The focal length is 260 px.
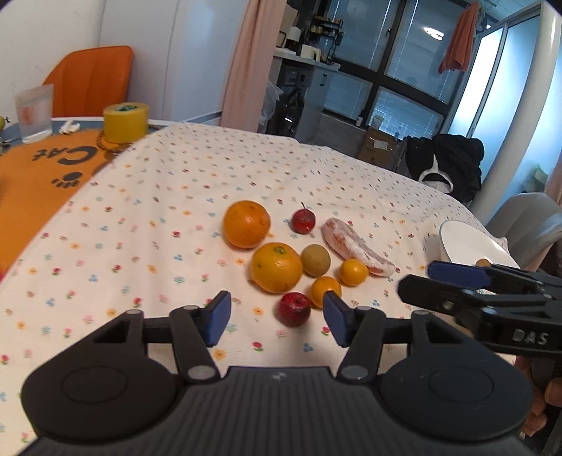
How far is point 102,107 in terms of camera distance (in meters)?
0.69

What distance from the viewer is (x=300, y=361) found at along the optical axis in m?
0.16

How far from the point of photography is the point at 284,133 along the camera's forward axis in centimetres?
182.6

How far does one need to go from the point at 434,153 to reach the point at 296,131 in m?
1.31

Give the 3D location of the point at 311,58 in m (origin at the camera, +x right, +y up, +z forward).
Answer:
(0.250, 1.317, 1.623)

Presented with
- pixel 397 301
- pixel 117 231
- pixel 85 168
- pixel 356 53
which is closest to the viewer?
pixel 117 231

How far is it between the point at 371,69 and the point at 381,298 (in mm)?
2777

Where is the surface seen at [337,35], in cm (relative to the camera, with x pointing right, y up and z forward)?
(59.1, 200.9, 201.5)

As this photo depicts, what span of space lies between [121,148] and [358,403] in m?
0.41

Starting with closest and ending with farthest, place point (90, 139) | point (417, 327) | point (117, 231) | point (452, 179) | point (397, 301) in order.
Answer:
1. point (417, 327)
2. point (117, 231)
3. point (397, 301)
4. point (90, 139)
5. point (452, 179)

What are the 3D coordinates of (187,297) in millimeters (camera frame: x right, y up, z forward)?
(-65, -46, 176)

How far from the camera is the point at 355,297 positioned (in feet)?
0.71

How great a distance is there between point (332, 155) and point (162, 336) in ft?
1.50

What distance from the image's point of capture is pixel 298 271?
194 mm

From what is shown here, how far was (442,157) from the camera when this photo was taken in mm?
1013

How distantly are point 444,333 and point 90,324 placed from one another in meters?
0.20

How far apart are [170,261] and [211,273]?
0.04 meters

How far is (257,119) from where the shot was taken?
4.036ft

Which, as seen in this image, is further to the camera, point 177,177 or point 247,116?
point 247,116

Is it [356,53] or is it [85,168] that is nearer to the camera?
[85,168]

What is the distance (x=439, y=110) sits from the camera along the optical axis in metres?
2.06

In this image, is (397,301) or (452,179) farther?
(452,179)

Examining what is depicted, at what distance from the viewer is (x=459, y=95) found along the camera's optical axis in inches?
70.77
